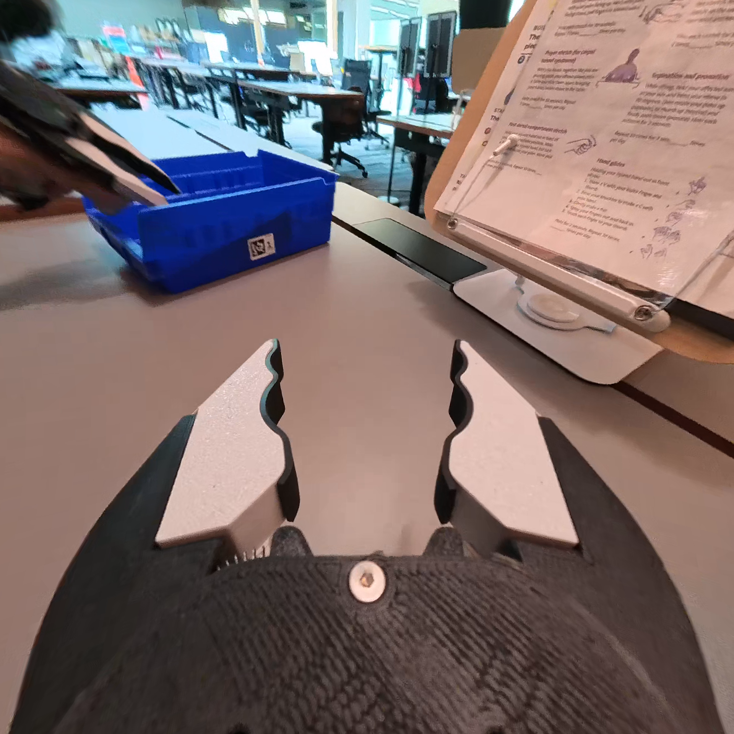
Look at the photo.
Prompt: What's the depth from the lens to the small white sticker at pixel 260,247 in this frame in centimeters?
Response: About 43.6 centimetres.

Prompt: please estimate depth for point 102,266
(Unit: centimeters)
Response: About 42.6 centimetres.

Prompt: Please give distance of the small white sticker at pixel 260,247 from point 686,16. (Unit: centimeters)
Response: About 44.5 centimetres.

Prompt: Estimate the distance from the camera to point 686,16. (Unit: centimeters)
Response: About 22.3 centimetres.

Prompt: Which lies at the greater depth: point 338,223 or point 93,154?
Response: Point 338,223.

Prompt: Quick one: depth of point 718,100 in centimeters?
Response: About 21.2 centimetres.

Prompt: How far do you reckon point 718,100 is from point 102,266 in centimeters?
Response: About 64.6 centimetres.

